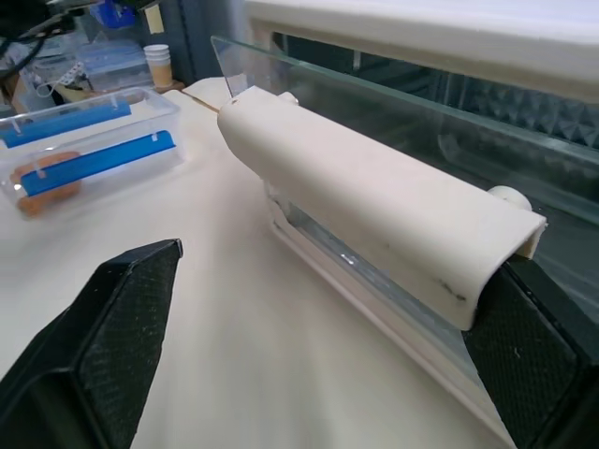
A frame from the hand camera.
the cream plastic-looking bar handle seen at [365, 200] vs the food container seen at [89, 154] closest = The cream plastic-looking bar handle
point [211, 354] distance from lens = 23.5 cm
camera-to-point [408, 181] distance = 8.9 cm
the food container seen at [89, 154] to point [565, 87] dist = 38.6 cm
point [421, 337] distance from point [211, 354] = 12.9 cm
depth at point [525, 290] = 6.6 cm
